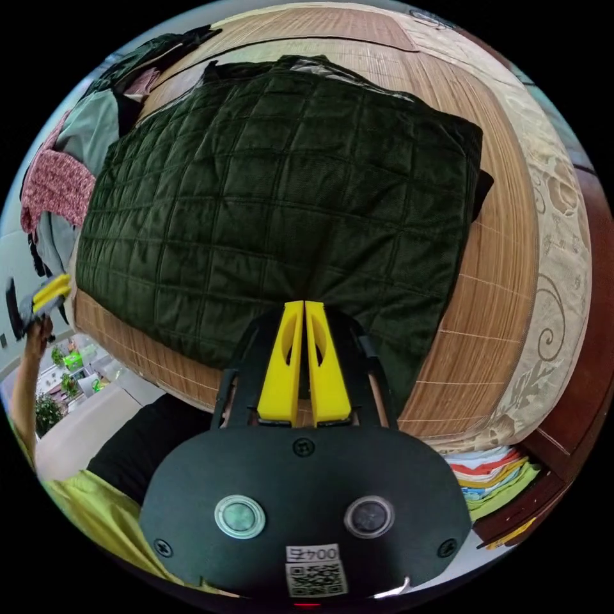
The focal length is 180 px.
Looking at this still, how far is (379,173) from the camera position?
0.350 ft

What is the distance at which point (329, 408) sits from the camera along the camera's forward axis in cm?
6.0

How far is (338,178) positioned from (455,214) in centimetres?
10.5

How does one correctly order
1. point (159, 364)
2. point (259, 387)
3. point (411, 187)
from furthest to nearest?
point (159, 364) → point (411, 187) → point (259, 387)

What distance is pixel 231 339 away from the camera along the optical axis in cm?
15.8

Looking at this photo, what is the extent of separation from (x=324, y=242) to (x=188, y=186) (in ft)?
0.469

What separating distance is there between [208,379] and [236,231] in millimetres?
183

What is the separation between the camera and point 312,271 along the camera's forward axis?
5.40 inches

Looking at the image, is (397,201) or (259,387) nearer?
(259,387)

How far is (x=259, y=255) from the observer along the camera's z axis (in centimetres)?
13.6

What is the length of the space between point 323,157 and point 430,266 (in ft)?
0.402

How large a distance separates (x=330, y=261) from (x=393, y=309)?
6.5 cm

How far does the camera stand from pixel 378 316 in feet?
0.464

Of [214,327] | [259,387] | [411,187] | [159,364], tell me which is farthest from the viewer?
[159,364]

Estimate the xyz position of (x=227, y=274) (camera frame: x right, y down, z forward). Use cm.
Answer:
(-6.9, -3.1, 14.3)

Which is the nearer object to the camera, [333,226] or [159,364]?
[333,226]

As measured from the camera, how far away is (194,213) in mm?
129

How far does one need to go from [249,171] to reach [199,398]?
0.945ft

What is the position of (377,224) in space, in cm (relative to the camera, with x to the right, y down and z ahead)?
(5.4, -6.6, 12.1)

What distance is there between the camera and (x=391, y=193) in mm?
111

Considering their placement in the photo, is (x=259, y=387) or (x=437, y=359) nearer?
(x=259, y=387)

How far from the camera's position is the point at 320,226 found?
0.126 m

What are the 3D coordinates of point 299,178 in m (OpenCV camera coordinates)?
(-0.006, -0.100, 0.115)
